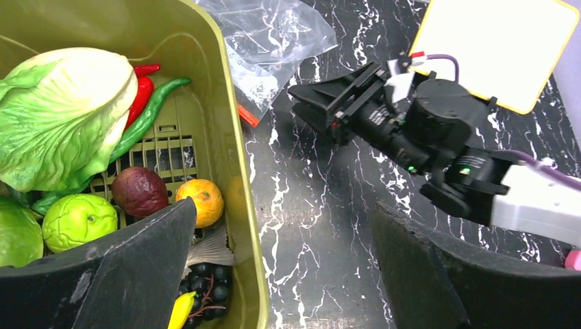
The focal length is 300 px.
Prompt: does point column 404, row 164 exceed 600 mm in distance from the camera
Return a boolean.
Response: false

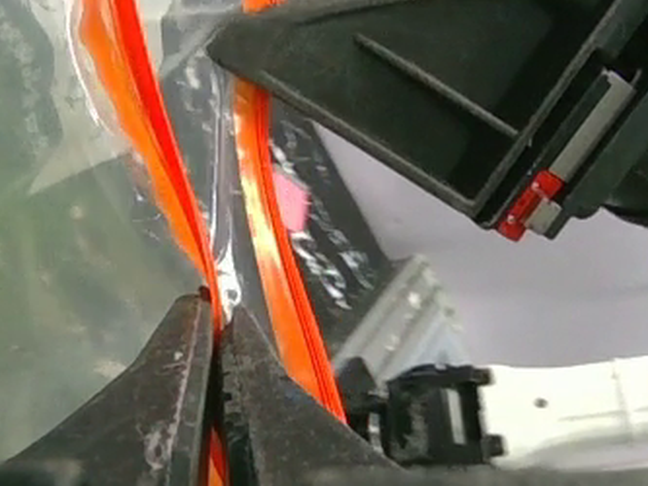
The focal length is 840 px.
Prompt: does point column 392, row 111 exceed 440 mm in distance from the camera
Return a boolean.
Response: false

